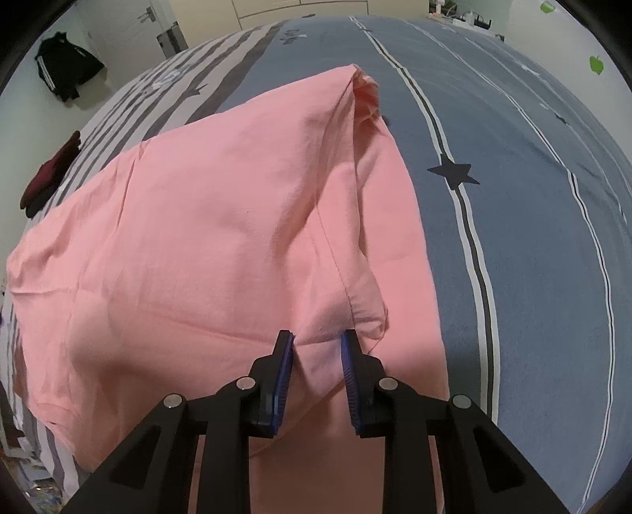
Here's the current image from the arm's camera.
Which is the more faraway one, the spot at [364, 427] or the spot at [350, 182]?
spot at [350, 182]
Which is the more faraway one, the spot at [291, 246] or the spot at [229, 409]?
spot at [291, 246]
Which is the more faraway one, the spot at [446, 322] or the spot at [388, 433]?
spot at [446, 322]
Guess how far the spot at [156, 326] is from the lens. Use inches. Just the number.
5.0
